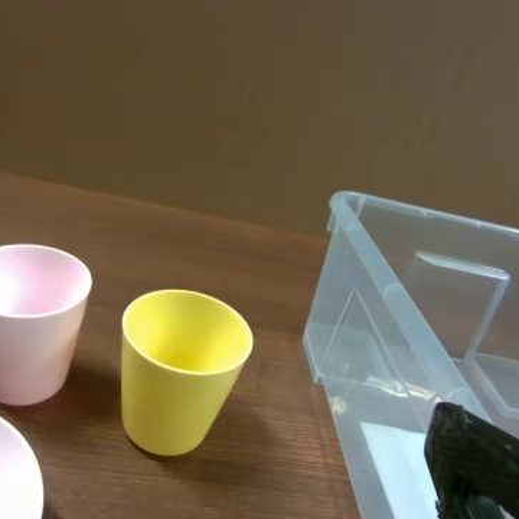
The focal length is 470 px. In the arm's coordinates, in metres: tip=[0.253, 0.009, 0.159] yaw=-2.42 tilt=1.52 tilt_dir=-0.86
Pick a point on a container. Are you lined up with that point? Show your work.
Container: at (463, 325)
Spot straight below the gripper: below the picture
Gap right in the picture ~ 0.276 m
Gap up in the picture ~ 0.286 m
Picture right, in the arm's axes = (cos(yaw), sin(yaw)) = (cos(-2.42), sin(-2.42)) = (-0.751, -0.661)
Picture up, in the arm's axes = (-sin(yaw), cos(yaw)) = (0.661, -0.751)
Move = gap right * picture right + gap up * picture up = 0.276 * (-0.751, -0.661) + 0.286 * (0.661, -0.751) = (-0.018, -0.397) m
Target = tip + move = (0.253, 0.009) + (-0.018, -0.397) = (0.235, -0.388) m
Length of the move = sqrt((-0.018)**2 + (-0.397)**2) = 0.397 m
Lined up (within 0.02 m)? 0.397 >= 0.02, so no
